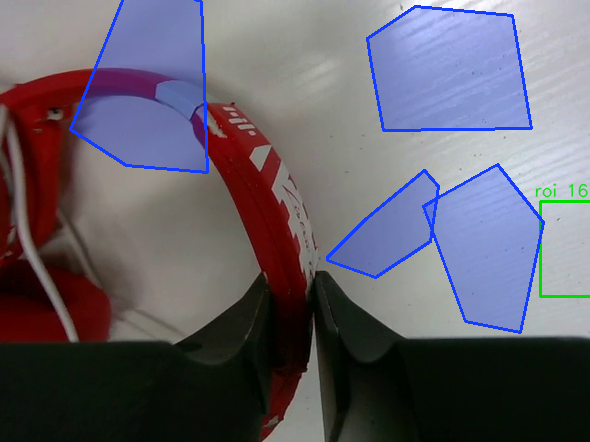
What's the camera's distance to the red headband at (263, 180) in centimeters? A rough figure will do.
11 centimeters
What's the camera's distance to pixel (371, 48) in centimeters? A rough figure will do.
13 centimeters
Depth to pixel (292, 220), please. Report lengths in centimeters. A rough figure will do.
12 centimeters
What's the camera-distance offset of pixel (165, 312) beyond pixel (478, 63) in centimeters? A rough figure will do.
7 centimeters
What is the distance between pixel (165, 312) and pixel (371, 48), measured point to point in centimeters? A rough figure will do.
17 centimeters
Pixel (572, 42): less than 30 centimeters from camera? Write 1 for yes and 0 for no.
1
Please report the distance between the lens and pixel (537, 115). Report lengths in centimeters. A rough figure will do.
14 centimeters
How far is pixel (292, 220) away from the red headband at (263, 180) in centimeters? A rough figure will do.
2 centimeters
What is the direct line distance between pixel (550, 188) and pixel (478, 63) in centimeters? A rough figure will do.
6 centimeters
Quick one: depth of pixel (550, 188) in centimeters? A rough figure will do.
15 centimeters
